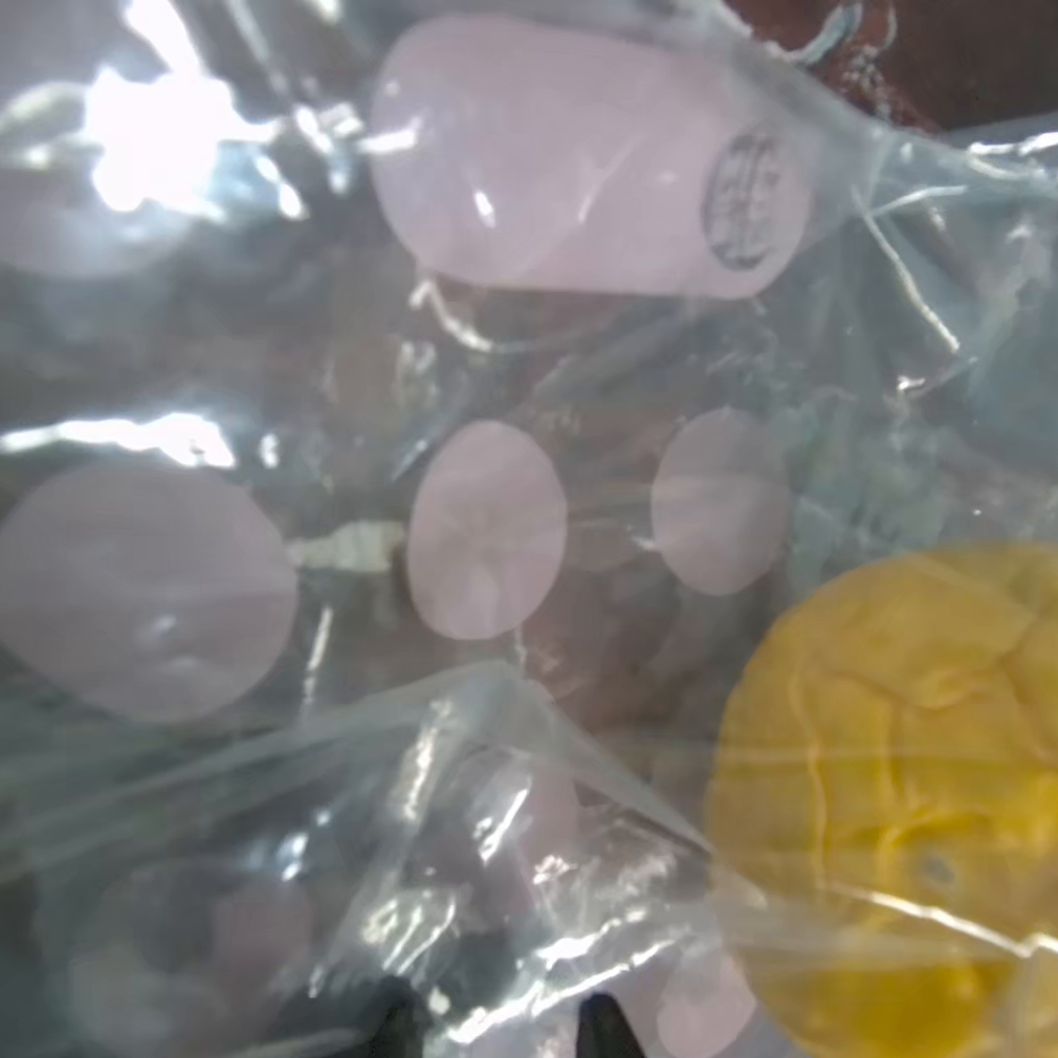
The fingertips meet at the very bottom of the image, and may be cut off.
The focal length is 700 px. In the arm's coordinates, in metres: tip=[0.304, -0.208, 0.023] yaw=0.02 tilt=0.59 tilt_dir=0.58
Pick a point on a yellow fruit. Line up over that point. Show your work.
Yellow fruit: at (1008, 805)
Spot straight below the gripper: (478, 993)
Error right in the image ≈ 0.046 m
Error up in the image ≈ 0.032 m
Image right, in the arm's axes = (cos(yaw), sin(yaw)) = (cos(0.02), sin(0.02)) = (1.000, 0.020)
Image up, in the arm's axes = (-sin(yaw), cos(yaw)) = (-0.020, 1.000)
Move = error right × image right + error up × image up = 0.046 × (1.000, 0.020) + 0.032 × (-0.020, 1.000) = (0.045, 0.033) m
Target = tip + move = (0.304, -0.208) + (0.045, 0.033) = (0.349, -0.175) m
Distance to move = √(0.045² + 0.033²) = 0.056 m
Lined up before the move (within 0.02 m)? 0.056 ≥ 0.02, so no
